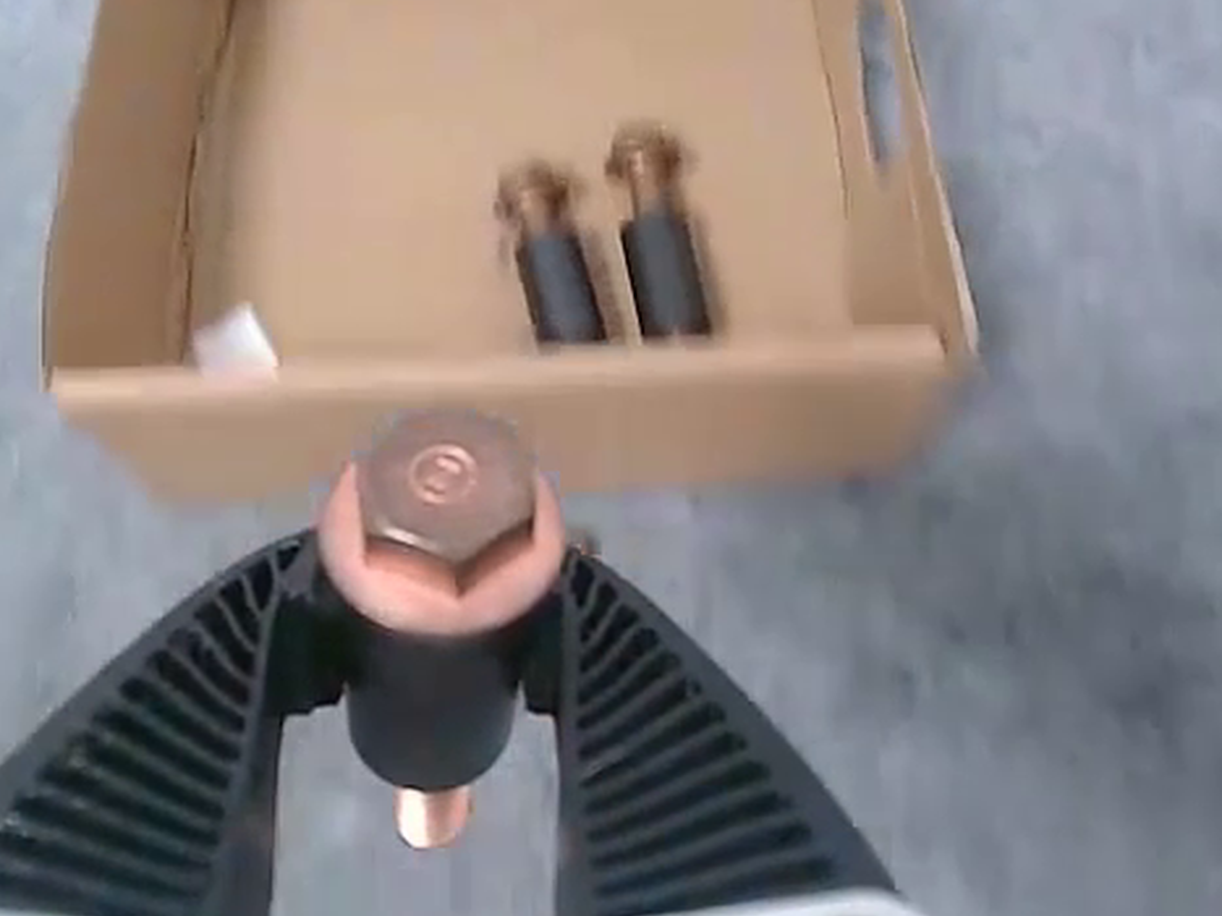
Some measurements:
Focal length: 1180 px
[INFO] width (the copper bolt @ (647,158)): 2.0 cm
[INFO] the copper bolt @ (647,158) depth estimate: 31.7 cm
